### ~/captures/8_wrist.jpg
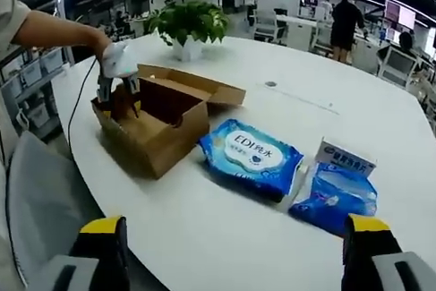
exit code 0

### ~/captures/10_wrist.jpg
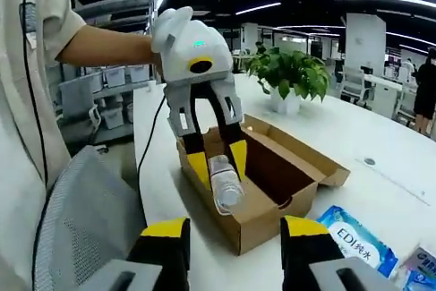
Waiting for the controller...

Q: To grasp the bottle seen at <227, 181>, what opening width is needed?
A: roughly 2.6 cm
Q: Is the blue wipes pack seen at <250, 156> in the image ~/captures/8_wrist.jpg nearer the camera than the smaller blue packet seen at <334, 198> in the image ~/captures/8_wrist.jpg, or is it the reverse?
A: the smaller blue packet
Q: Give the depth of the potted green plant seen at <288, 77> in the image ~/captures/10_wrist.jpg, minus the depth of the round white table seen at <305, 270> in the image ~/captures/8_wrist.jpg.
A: 50.7 cm
